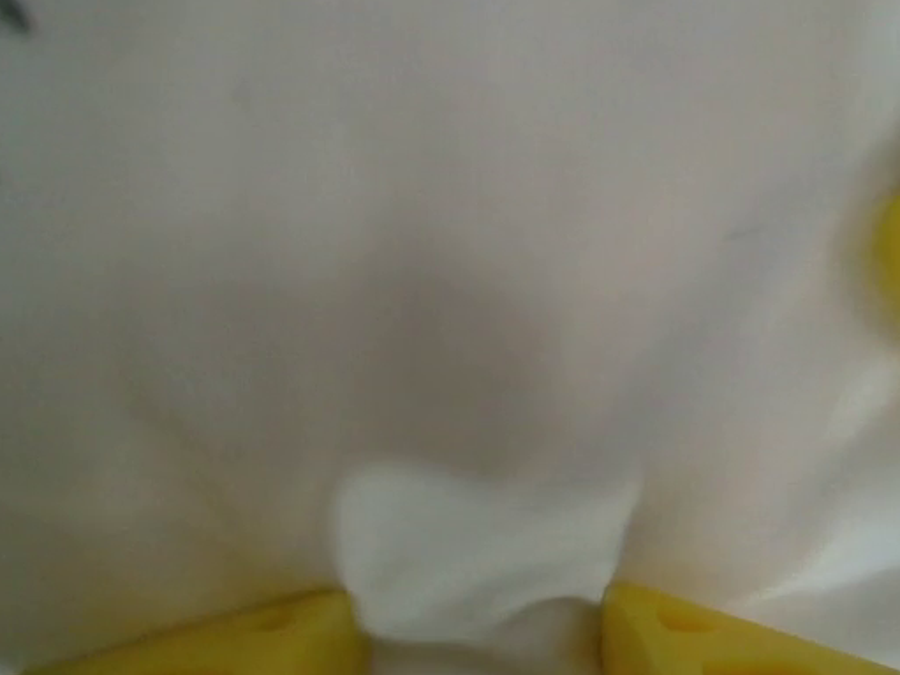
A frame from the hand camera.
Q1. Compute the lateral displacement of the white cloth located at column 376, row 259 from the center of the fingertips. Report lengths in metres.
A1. 0.012 to the left

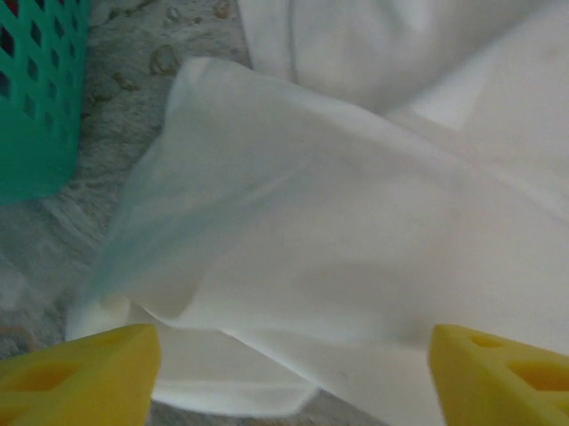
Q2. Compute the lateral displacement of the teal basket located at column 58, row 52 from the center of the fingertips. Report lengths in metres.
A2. 0.079 to the left

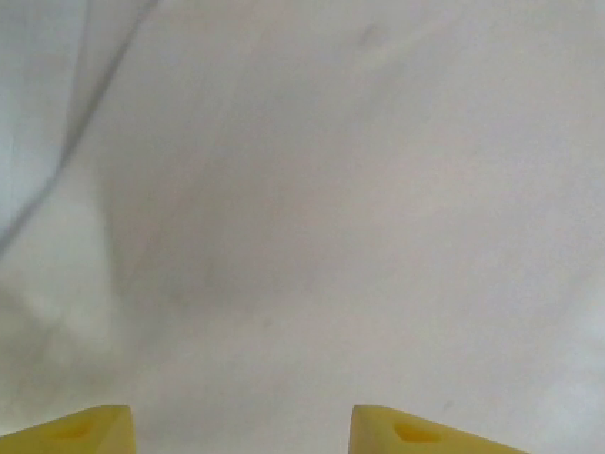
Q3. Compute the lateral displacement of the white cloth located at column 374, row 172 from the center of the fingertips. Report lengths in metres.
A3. 0.029 to the right

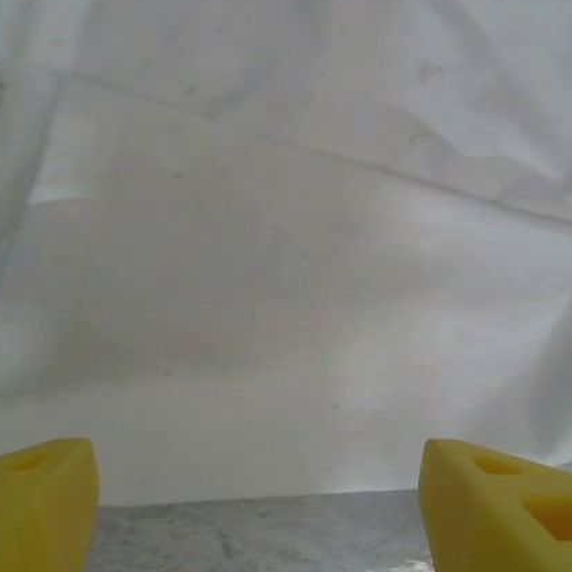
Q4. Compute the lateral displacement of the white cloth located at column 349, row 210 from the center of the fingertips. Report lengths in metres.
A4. 0.033 to the right

